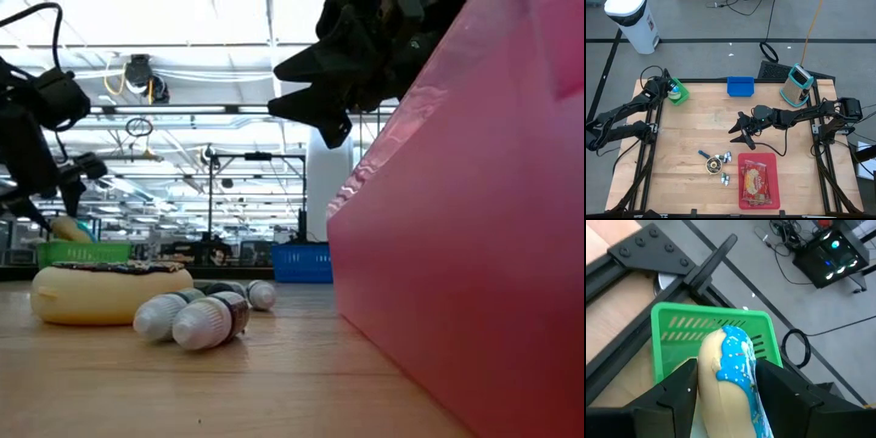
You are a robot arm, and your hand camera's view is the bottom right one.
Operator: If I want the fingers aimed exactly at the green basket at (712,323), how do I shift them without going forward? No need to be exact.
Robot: 6 mm to the left, 2 mm up
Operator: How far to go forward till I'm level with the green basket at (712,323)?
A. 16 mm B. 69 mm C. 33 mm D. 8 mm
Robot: B
